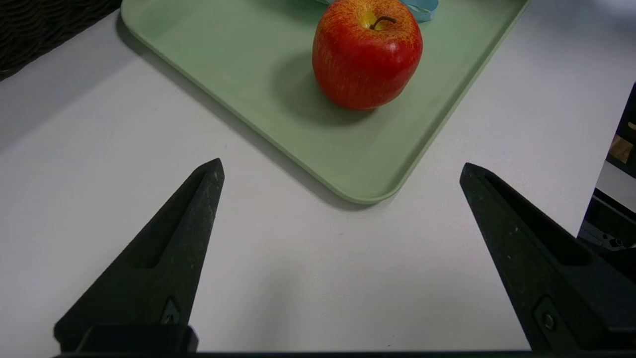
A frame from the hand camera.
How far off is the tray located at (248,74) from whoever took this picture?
26.1 centimeters
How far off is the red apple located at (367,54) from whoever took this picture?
20.5 centimeters
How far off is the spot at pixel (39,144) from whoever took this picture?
21.5 centimeters
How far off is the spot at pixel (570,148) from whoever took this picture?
29.3 centimeters
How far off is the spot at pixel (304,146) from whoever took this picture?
24.4 centimeters
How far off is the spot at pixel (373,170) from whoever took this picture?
24.7 centimeters
